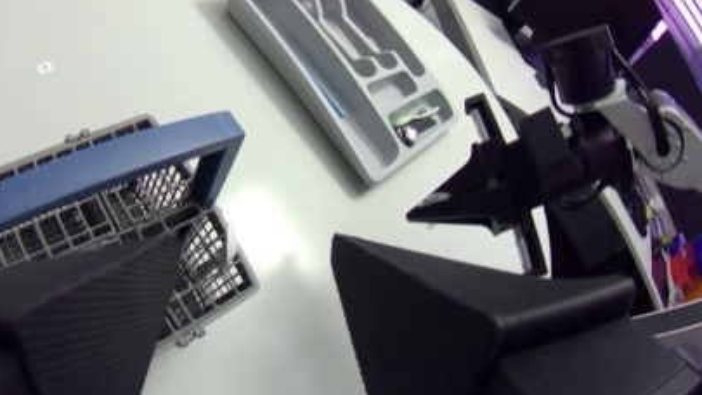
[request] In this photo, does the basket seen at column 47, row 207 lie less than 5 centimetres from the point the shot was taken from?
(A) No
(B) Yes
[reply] A
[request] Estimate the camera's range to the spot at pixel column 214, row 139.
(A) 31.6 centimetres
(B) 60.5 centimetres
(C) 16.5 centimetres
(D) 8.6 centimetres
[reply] C
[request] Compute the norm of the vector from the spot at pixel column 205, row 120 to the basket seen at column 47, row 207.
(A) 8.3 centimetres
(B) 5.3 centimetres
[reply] A
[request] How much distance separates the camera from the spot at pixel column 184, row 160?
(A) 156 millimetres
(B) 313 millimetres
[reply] A
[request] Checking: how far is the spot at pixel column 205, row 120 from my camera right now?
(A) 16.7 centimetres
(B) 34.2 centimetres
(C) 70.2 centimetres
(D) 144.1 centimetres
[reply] A
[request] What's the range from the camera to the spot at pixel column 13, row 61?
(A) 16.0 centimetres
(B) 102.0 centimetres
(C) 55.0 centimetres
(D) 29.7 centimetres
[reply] D
